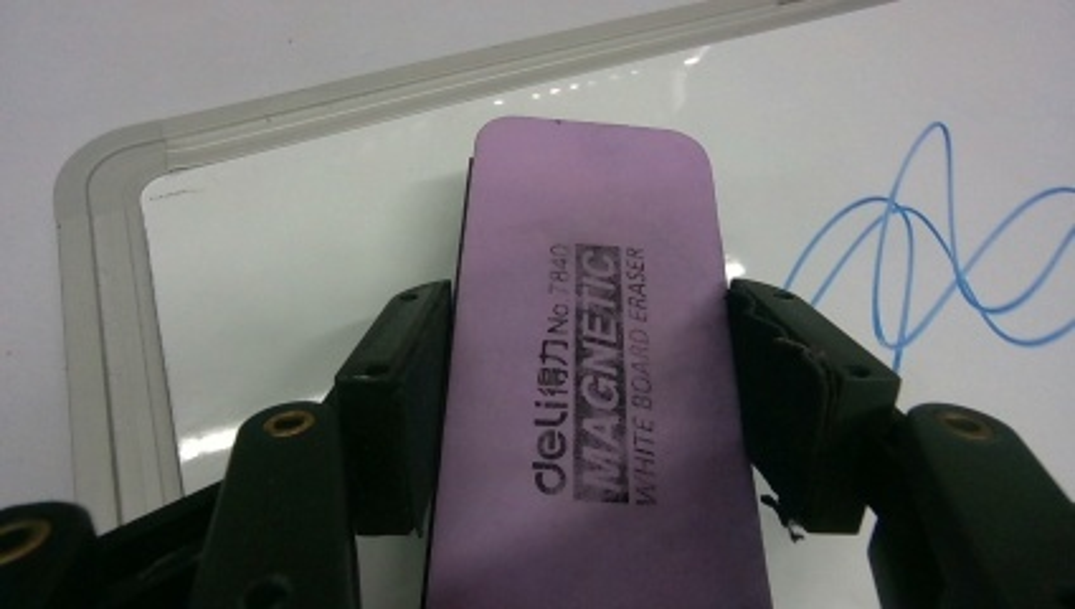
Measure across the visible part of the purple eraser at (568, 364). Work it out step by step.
Real span ≈ 4.4 cm
Endpoints: (452, 364), (731, 364)
Span in the image = 731 − 452 = 279 px
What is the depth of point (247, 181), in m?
0.138
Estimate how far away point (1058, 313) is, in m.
0.140
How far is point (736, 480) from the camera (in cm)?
7.9
